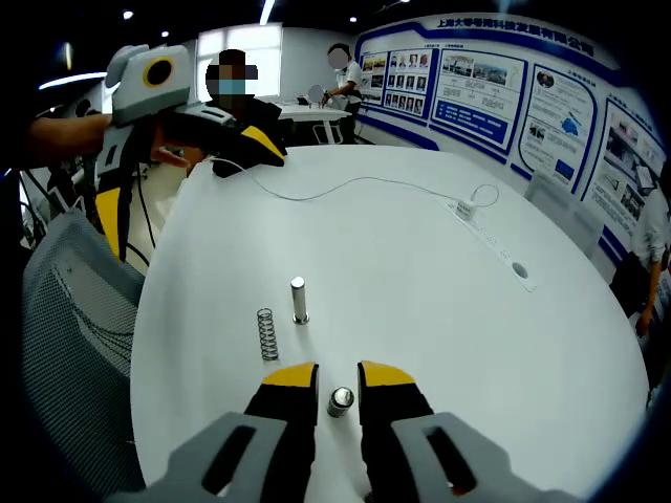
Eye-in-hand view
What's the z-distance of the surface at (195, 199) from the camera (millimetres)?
390 mm
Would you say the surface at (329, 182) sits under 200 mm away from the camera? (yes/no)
no
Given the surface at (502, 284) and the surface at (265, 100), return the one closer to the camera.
the surface at (502, 284)
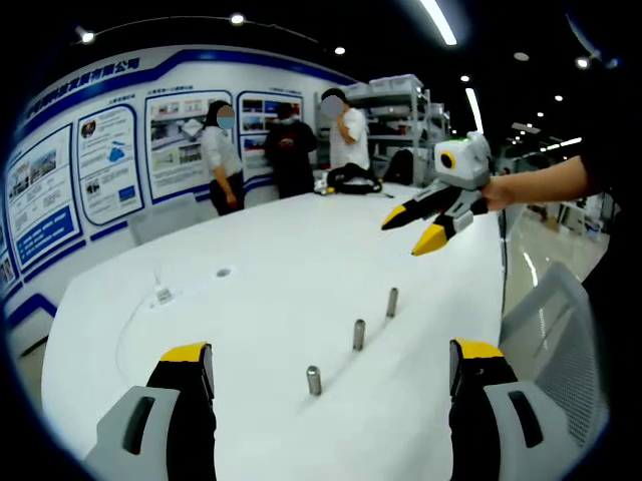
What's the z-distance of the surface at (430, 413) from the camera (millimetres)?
177 mm
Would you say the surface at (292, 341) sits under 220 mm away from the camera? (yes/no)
no
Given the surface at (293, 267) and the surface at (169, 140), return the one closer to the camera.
the surface at (293, 267)
